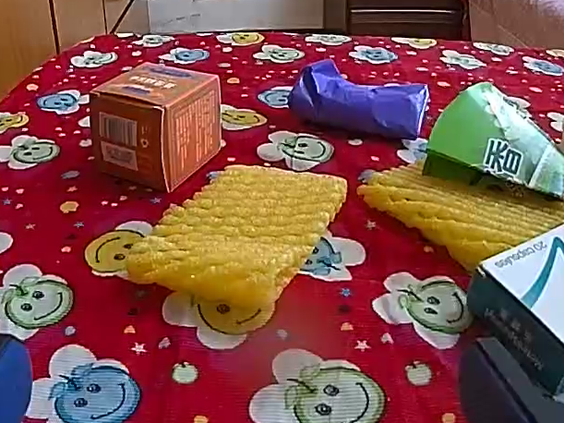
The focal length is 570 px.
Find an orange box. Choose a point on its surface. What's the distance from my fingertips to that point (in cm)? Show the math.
Where the fingertips would meet: at (246, 332), depth ~ 13.1 cm
Orange box: at (153, 121), depth ~ 24.5 cm
Forward = object depth - fingertip depth = 24.5 - 13.1 = 11.4 cm
Right of the fingertips ~ -4.1 cm
Down from the fingertips ~ -6.2 cm
Distance = sqrt(forward**2 + right**2 + down**2) = sqrt(11.4**2 + (-4.1)**2 + (-6.2)**2) = 13.6 cm
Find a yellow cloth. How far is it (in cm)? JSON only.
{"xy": [246, 234], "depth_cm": 20.9}
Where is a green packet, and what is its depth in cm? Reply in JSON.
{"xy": [482, 142], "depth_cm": 23.1}
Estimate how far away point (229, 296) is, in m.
0.185
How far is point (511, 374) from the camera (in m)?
0.087
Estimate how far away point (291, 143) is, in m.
0.302
